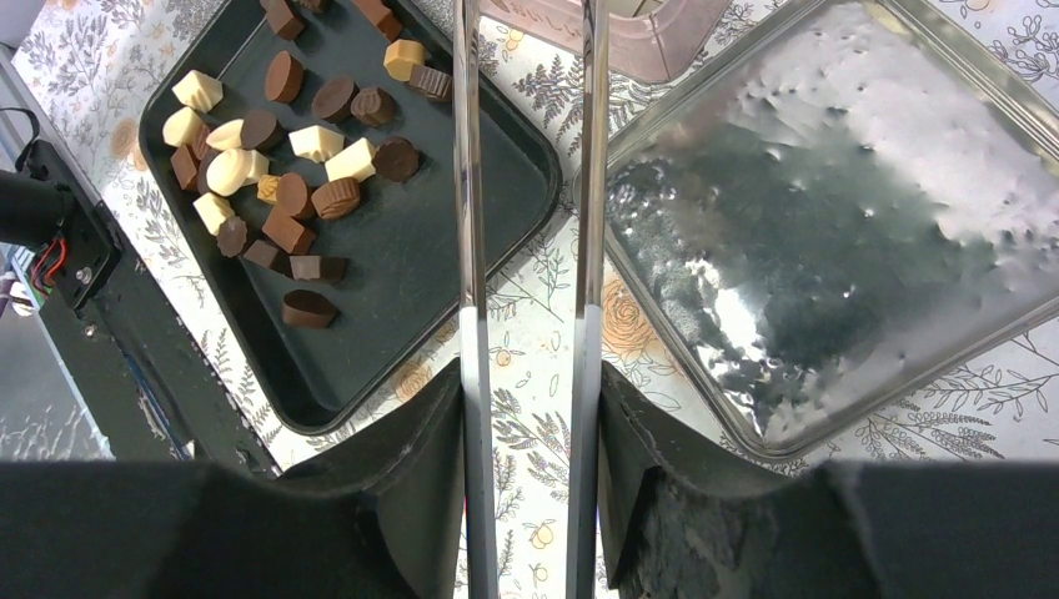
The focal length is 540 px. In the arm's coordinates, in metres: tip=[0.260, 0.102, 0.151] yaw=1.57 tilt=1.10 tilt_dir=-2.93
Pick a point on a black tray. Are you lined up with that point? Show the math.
Black tray: pixel (321, 368)
Where the gripper would land if it went straight down: (641, 388)
Offset right in the picture ≈ -0.216 m
Offset up in the picture ≈ 0.016 m
Picture right, in the arm's axes = (cos(yaw), sin(yaw)) = (cos(1.57), sin(1.57)) = (0.001, 1.000)
Picture up, in the arm's axes = (-sin(yaw), cos(yaw)) = (-1.000, 0.001)
Move = offset right * picture right + offset up * picture up = -0.216 * (0.001, 1.000) + 0.016 * (-1.000, 0.001) = (-0.016, -0.216) m
Goal = tip + move = (0.260, 0.102) + (-0.016, -0.216) = (0.244, -0.114) m
Distance to move = sqrt((-0.016)^2 + (-0.216)^2) = 0.217 m
Lined up (within 0.02 m)? 0.217 >= 0.02, so no
